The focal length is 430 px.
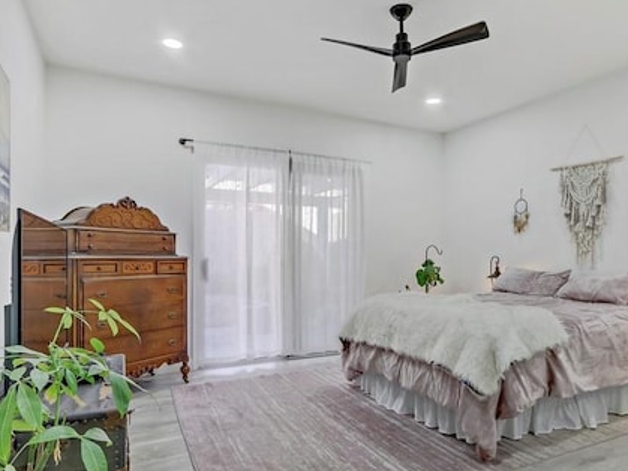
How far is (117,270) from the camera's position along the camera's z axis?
358cm

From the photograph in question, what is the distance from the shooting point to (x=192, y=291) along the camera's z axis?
4467mm

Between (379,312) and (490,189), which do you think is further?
(490,189)

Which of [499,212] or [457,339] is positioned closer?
[457,339]

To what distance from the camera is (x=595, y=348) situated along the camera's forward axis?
2.71m

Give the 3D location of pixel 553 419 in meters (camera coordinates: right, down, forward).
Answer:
(1.62, 1.24, 2.70)

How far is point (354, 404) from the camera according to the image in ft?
10.8

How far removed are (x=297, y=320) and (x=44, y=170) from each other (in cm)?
280

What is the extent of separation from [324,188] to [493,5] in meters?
2.68

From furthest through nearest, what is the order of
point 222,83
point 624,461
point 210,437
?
point 222,83 → point 210,437 → point 624,461

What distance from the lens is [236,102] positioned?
485cm

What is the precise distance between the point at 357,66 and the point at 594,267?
2.95 metres

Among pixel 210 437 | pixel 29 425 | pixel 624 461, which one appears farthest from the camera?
pixel 210 437

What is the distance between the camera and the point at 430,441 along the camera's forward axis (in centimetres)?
257

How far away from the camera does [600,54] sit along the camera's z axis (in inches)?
140

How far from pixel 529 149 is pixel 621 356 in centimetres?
266

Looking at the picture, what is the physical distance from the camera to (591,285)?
11.3 feet

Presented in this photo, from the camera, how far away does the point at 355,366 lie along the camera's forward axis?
3.58 m

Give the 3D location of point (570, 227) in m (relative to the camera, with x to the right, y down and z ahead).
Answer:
(2.63, -0.08, 4.19)

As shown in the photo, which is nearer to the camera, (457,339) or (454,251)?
(457,339)

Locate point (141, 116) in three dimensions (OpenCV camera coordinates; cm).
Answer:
(-167, -115, 444)

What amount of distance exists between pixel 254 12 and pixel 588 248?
363 centimetres

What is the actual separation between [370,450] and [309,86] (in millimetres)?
3436
